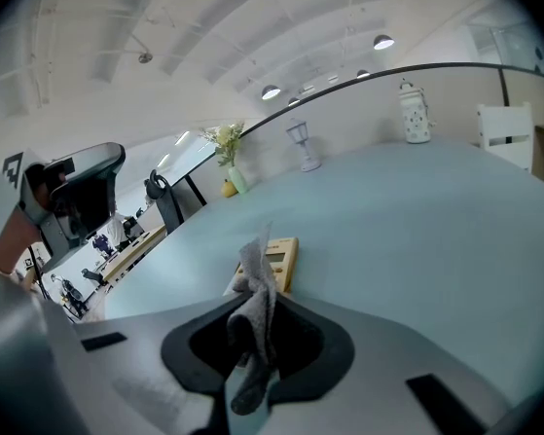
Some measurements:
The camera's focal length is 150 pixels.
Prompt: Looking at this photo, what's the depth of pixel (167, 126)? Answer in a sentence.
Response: Relative to the camera, pixel (167, 126) sits at a depth of 2253 mm.

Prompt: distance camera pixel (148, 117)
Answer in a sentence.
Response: The distance from the camera to pixel (148, 117) comes out to 1905 mm.

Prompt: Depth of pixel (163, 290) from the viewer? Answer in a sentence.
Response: From the viewpoint of this photo, pixel (163, 290) is 231 mm away.

